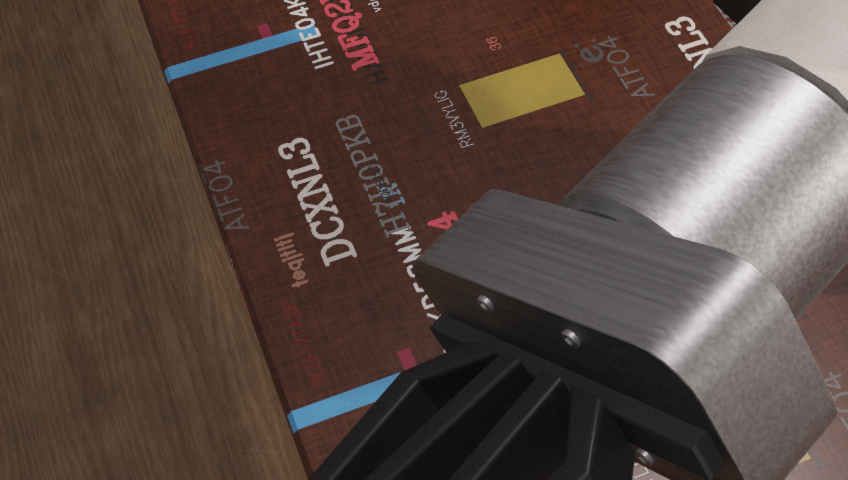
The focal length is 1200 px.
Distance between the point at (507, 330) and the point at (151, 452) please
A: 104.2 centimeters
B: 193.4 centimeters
A

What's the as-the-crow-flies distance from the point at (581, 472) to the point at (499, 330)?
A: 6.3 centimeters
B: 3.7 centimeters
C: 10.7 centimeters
A

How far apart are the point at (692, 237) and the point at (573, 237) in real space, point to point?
2.9 centimeters.

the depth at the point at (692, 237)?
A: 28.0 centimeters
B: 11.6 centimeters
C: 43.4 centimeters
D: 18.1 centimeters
A

